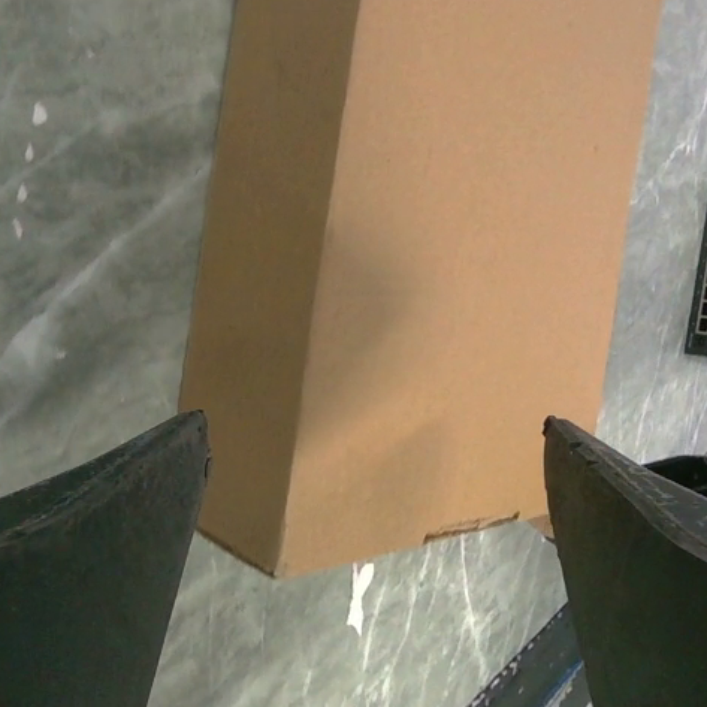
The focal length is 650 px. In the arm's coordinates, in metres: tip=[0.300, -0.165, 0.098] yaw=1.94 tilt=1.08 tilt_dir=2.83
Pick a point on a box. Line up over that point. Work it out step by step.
Box: pixel (431, 124)
Where the gripper would land: (276, 405)
Gap right in the image ≈ 0.046 m
Gap up in the image ≈ 0.079 m
Image right, in the arm's axes = (cos(yaw), sin(yaw)) = (cos(1.94), sin(1.94)) = (-0.361, 0.933)
Image up, in the arm's axes = (-sin(yaw), cos(yaw)) = (-0.933, -0.361)
Move = gap right * image right + gap up * image up = 0.046 * (-0.361, 0.933) + 0.079 * (-0.933, -0.361) = (-0.090, 0.014) m
New position = tip + move = (0.300, -0.165) + (-0.090, 0.014) = (0.210, -0.151) m
Length of the move = sqrt((-0.090)^2 + 0.014^2) = 0.091 m
Lined up before the move (within 0.02 m)? 0.091 >= 0.02, so no
